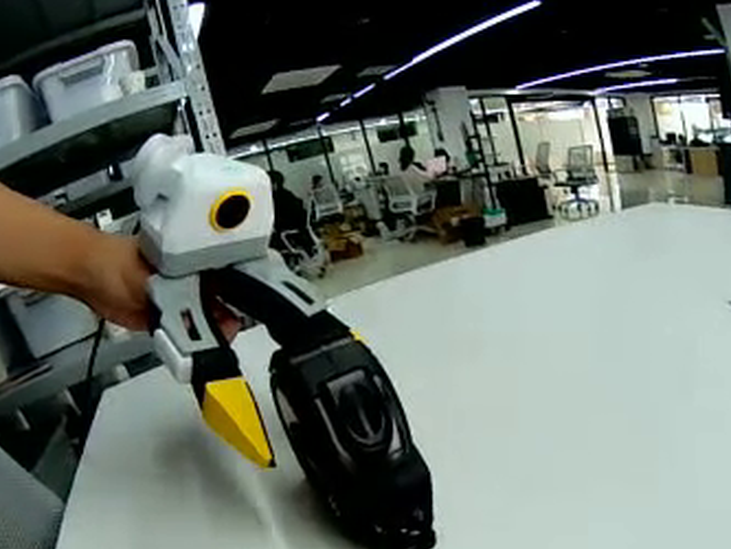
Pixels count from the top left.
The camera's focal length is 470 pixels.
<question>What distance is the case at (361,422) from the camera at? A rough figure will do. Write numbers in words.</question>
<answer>seven inches</answer>
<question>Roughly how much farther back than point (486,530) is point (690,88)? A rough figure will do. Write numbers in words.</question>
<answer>one hundred eighty-four inches</answer>
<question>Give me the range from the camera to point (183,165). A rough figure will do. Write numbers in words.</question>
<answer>ten inches</answer>
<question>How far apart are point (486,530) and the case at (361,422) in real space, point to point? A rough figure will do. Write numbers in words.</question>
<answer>three inches</answer>
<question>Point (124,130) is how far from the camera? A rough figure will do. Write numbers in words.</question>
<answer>forty-two inches</answer>
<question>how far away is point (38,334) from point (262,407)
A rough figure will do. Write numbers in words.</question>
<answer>forty-four inches</answer>
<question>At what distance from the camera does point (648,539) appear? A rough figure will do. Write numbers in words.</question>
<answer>five inches</answer>
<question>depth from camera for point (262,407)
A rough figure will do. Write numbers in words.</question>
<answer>fourteen inches</answer>
